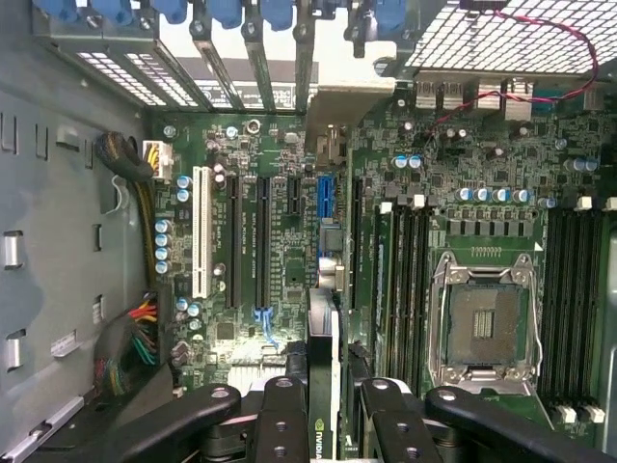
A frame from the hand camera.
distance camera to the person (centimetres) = No person visible
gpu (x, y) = (324,367)
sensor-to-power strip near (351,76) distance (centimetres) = Power strip not found
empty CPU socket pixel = (483,322)
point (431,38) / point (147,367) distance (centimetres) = 24.3
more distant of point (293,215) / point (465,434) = point (293,215)
